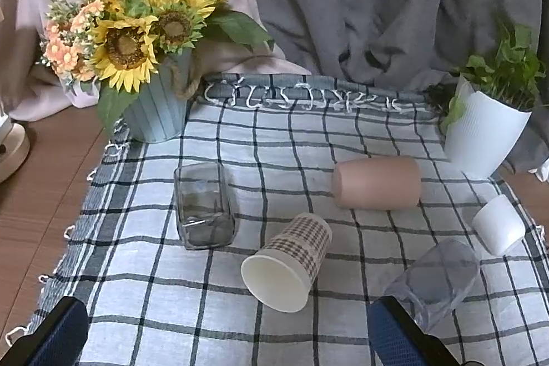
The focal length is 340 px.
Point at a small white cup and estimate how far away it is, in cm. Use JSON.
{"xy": [279, 275], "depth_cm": 30.8}
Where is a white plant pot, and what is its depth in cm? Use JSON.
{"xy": [479, 139], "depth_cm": 42.2}
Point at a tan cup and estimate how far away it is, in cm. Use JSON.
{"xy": [381, 182], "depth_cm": 39.0}
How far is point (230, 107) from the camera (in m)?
0.608
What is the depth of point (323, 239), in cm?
34.3
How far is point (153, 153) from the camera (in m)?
0.523
